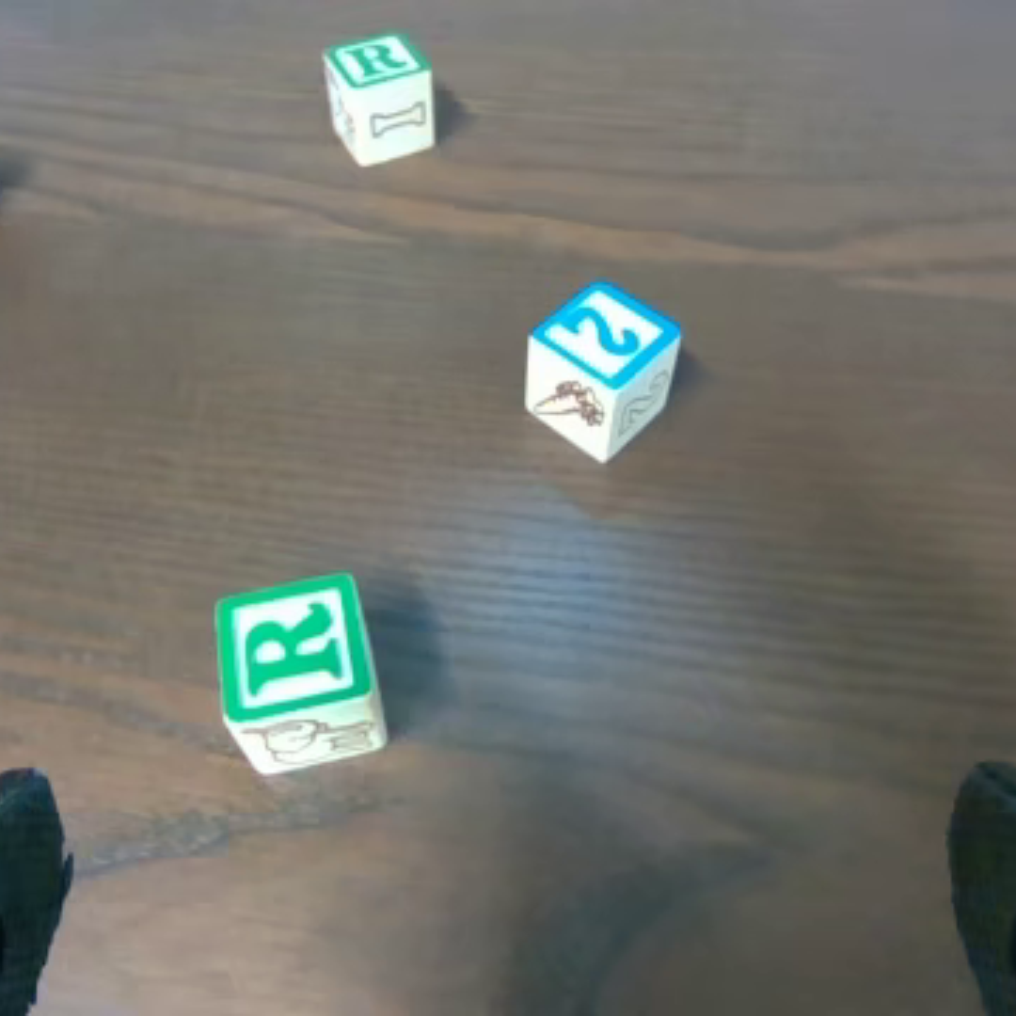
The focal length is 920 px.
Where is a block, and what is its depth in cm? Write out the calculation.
Location: (294, 661)
Edge pixels: (276, 589), (314, 763)
Apparent size = sqrt((314 - 276)**2 + (763 - 589)**2) = 178 px
Real size ~ 3.9 cm
Depth = focal length * real size / apparent size = 920 * 3.9 / 178 = 20.2 cm
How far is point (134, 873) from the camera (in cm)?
19.2
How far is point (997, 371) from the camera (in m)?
0.272
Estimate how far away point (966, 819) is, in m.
0.092
